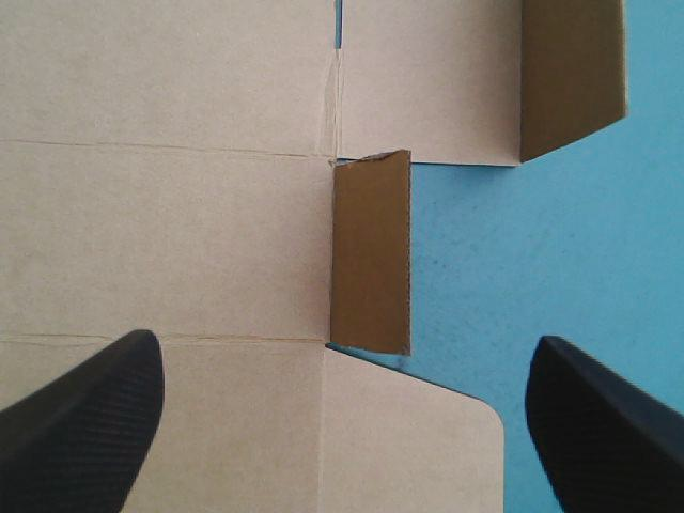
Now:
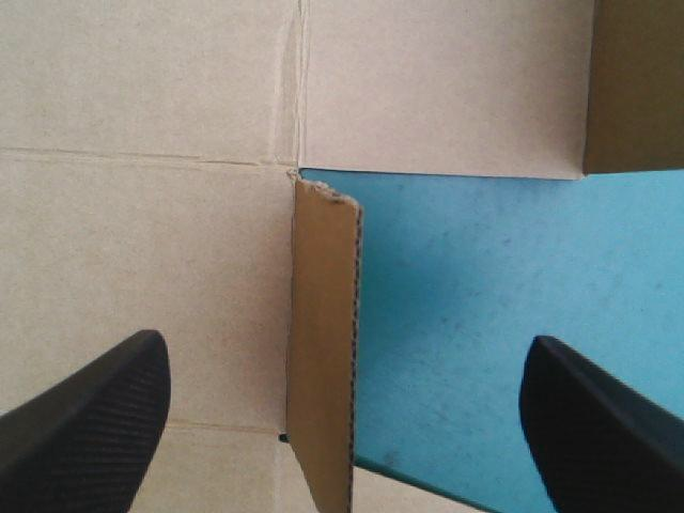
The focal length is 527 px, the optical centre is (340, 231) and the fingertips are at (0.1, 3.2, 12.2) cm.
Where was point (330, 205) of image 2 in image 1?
[379, 161]
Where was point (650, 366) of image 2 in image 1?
[570, 288]
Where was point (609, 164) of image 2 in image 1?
[535, 149]
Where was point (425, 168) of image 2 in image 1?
[421, 158]
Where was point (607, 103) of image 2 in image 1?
[532, 114]
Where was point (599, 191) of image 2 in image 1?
[530, 174]
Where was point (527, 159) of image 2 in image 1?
[485, 153]
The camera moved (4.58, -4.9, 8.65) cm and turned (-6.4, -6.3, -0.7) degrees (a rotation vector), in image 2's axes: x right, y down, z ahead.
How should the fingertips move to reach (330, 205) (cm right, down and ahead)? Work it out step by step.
In image 1: (379, 161)
Lens distortion: small
Corrected for the turn = (379, 161) rotated by (6.4, 6.3, 0.7) degrees = (441, 99)
Parallax in x = 441 - 330 = 111 px
Pixels from centre = 441 - 340 = 101 px
Depth = (focal length * move right - pixels from centre * move ahead) / parallax = (527 * 4.58 - 101 * 8.65) / 111 = (2413.66 - 873.65) / 111 = 1540.01 / 111 = 13.9 cm
Right of the camera = (x - centre x) * depth / focal length = (330 - 340) * 13.9 / 527 = -0.3 cm
Down from the camera = (y - centre y) * depth / focal length = (205 - 231) * 13.9 / 527 = -0.7 cm
Offset = (right, down, depth) - fingertips = (-0.3, -0.7, 13.9) - (0.1, 3.2, 12.2) = (-0.4, -3.9, 1.7) cm
Is that point where the fingertips would close? no
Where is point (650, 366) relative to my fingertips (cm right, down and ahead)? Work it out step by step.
In image 1: (570, 288)
Lens distortion: small
Corrected for the turn = (570, 288) rotated by (6.4, 6.3, 0.7) degrees = (641, 234)
Parallax in y = 234 - 366 = -132 px
Pixels from centre = 234 - 231 = 3 px
Depth = (focal length * move down - pixels from centre * move ahead) / parallax = (527 * (-4.9) - 3 * 8.65) / (-132) = (-2582.3 - 25.95) / (-132) = -2608.25 / (-132) = 19.8 cm
Right of the camera ~ 11.5 cm
Down from the camera ~ 5.0 cm
Offset = (right, down, depth) - fingertips = (11.5, 5.0, 19.8) - (0.1, 3.2, 12.2) = (11.4, 1.8, 7.6) cm
Is that point where the fingertips would close? no
